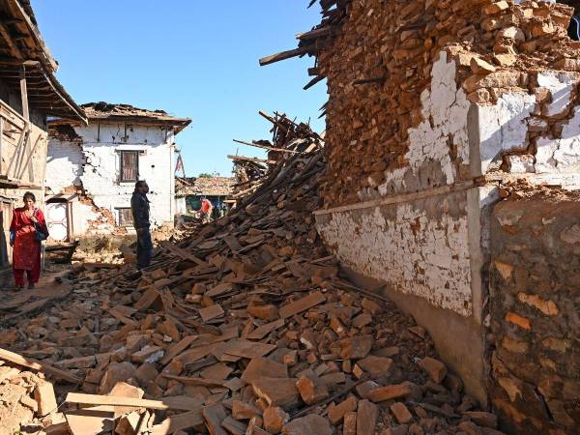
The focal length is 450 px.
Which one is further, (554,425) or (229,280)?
(229,280)

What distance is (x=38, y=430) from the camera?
159 inches

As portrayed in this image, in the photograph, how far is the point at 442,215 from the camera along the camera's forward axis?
4152 mm

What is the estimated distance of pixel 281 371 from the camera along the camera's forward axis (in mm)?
4355

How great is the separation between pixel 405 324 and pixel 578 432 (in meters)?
2.11

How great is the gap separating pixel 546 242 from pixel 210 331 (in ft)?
13.6

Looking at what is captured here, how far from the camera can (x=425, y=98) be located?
4500mm

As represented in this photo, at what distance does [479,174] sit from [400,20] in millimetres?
2338

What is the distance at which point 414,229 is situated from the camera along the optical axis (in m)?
4.77

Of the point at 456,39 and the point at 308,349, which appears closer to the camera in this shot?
the point at 456,39

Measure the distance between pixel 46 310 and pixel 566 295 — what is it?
7.56 metres

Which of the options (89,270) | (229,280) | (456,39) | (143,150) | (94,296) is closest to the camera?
(456,39)

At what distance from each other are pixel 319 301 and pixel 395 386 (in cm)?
199

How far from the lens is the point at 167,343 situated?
5.71 m

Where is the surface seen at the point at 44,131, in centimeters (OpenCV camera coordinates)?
(-672, -235, 1230)

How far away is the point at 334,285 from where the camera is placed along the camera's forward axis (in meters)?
6.12

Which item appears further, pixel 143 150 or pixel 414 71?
pixel 143 150

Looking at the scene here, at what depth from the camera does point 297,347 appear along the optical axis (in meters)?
4.92

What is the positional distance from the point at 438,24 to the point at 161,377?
4.53 meters

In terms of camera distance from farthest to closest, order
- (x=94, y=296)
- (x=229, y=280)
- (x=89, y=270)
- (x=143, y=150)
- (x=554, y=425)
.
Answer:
(x=143, y=150) > (x=89, y=270) > (x=94, y=296) > (x=229, y=280) > (x=554, y=425)

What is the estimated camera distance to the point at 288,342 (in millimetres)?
5055

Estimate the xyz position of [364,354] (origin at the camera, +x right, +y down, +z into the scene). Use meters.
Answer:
(0.74, 1.35, 4.41)

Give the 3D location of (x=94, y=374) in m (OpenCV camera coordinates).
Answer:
(-2.12, 1.70, 4.84)
